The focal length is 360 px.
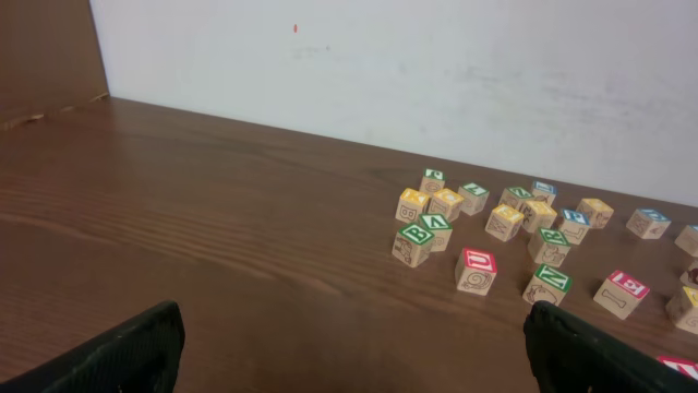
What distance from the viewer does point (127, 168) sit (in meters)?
0.453

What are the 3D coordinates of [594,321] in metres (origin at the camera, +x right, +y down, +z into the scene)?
(0.232, 0.118, 0.334)

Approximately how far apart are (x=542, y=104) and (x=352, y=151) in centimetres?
30.6

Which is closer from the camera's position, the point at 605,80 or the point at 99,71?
the point at 605,80

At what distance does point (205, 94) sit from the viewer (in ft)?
2.066

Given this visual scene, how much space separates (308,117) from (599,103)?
0.461 m

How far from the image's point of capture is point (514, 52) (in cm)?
51.9

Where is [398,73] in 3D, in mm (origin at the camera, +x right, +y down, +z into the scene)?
(74, -195, 560)

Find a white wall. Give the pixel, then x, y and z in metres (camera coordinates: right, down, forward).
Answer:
(436, 66), at (0.131, -0.202, 0.545)

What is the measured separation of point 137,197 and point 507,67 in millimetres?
534

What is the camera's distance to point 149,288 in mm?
299

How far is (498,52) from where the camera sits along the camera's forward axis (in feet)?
1.714

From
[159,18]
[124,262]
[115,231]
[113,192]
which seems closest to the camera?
[124,262]

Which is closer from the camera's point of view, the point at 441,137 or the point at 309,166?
the point at 309,166

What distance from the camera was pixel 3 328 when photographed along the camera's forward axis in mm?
252

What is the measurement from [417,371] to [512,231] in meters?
0.228

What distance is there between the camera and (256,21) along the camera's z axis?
1.822 ft

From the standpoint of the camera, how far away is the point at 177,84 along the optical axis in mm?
629
